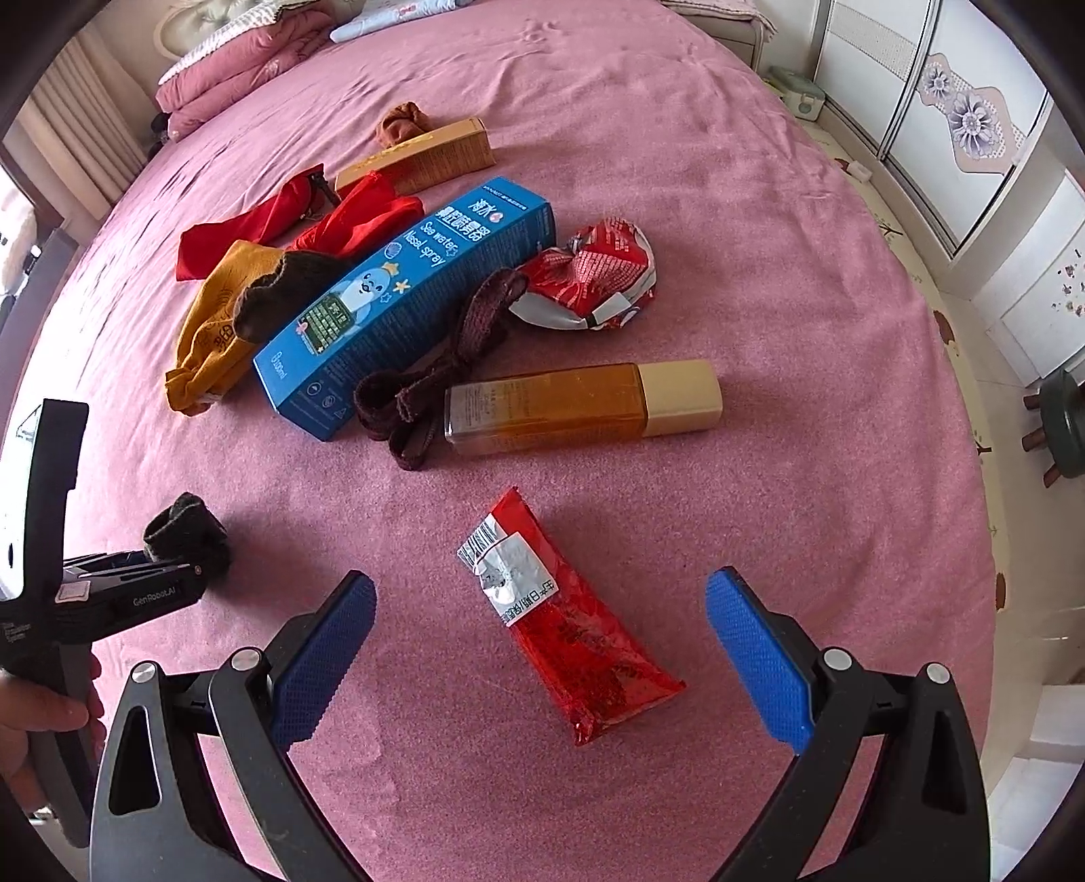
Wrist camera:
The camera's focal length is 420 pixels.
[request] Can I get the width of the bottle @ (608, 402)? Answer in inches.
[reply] Just about 1.3 inches.
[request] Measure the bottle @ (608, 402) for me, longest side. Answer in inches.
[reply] 4.7 inches end to end.
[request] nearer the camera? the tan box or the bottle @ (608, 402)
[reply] The bottle is closest.
